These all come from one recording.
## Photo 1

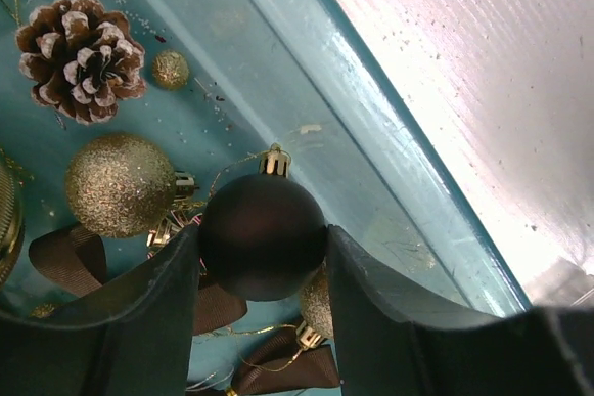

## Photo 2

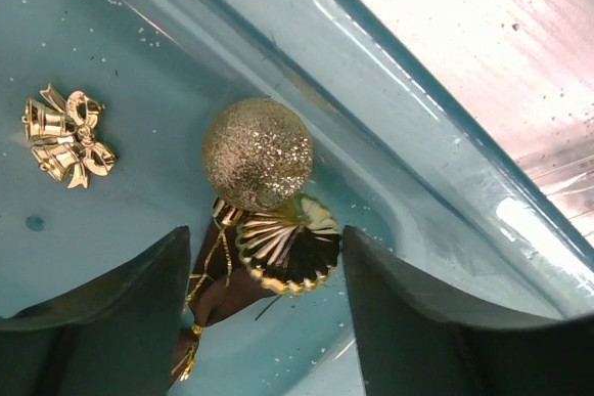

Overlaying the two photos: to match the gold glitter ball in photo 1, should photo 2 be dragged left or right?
Left
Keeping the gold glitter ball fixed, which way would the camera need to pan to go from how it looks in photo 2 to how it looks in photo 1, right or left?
Right
